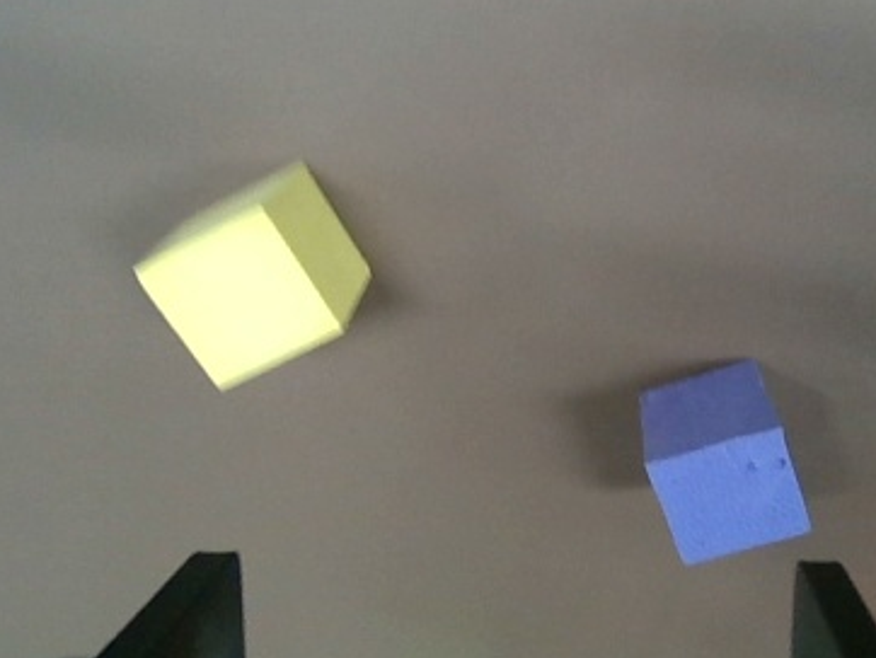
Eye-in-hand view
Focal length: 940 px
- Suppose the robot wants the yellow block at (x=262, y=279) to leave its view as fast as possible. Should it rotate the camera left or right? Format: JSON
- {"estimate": "right"}
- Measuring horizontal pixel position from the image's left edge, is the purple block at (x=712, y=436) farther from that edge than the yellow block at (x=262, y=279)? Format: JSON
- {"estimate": "yes"}
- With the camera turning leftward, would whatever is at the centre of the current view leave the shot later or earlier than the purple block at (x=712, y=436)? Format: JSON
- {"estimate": "later"}
